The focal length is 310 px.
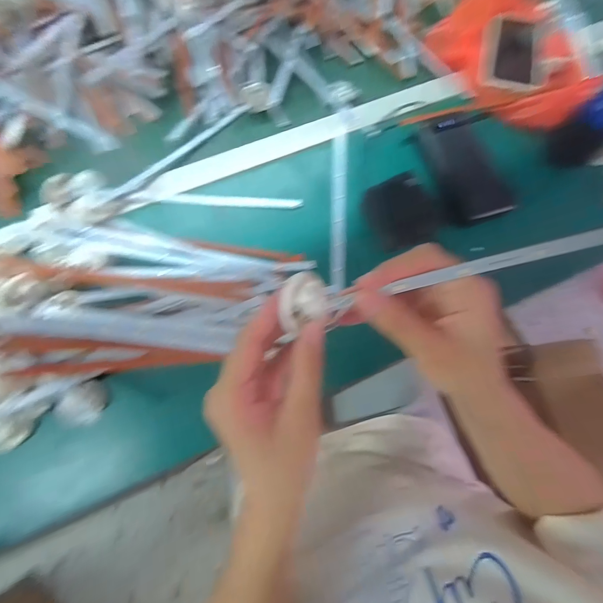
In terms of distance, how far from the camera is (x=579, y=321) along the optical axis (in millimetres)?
1078

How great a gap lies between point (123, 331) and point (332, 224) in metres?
0.266

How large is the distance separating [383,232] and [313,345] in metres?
0.252

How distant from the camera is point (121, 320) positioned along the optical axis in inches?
12.90

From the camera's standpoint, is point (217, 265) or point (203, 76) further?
point (203, 76)

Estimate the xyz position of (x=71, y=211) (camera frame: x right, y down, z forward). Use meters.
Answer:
(-0.276, -0.108, 0.375)

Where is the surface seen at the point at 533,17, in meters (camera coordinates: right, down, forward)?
(0.341, -0.418, 0.461)

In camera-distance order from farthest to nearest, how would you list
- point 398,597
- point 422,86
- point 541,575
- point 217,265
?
point 422,86 → point 217,265 → point 398,597 → point 541,575

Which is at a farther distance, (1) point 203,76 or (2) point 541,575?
(1) point 203,76

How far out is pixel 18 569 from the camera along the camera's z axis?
3.158 feet

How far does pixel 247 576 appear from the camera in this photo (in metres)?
0.195

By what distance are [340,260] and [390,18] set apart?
398 millimetres

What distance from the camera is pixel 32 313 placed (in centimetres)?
31.2

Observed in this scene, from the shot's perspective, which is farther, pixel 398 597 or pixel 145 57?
pixel 145 57

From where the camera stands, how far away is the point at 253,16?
0.457 metres

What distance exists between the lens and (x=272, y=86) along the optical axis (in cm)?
43.7

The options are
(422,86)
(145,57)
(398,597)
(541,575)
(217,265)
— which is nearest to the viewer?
(541,575)

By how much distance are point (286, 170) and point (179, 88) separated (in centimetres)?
18.6

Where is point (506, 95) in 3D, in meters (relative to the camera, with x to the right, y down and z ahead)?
(0.282, -0.283, 0.431)

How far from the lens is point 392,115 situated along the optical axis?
436mm

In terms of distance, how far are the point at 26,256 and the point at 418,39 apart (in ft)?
2.001

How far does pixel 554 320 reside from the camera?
1.136 meters

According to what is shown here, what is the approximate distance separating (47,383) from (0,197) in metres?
0.265
